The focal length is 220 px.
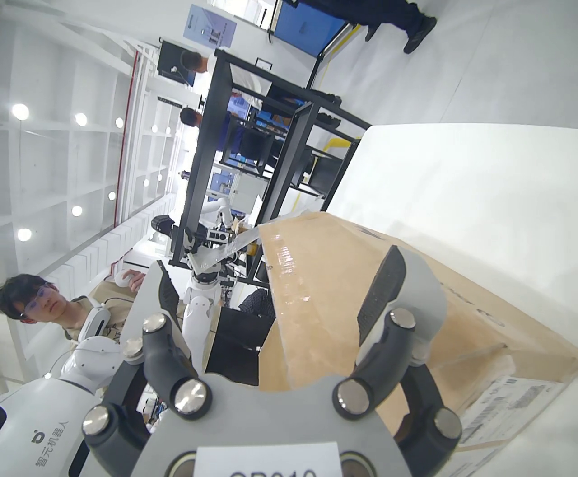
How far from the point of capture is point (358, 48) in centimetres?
191.6

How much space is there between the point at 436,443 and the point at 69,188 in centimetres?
554.1

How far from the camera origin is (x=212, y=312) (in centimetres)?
63.0

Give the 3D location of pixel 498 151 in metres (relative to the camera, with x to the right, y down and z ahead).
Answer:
(0.295, -0.123, 0.276)

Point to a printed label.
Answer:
[510, 401]

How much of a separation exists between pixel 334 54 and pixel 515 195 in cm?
317.4

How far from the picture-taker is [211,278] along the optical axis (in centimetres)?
56.5

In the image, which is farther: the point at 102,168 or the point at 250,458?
the point at 102,168

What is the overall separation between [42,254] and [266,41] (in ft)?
16.385

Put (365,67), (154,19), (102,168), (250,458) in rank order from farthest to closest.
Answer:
(102,168)
(154,19)
(365,67)
(250,458)

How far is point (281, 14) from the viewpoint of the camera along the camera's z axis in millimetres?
2456

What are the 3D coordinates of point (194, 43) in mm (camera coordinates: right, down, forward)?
(-1266, -2798, 2883)

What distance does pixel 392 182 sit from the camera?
474mm

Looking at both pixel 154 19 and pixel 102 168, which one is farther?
pixel 102 168

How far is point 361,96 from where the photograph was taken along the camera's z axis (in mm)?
1627

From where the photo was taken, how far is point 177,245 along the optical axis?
866mm

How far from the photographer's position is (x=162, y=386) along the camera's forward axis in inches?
2.43

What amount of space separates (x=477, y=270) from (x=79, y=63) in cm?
542.8
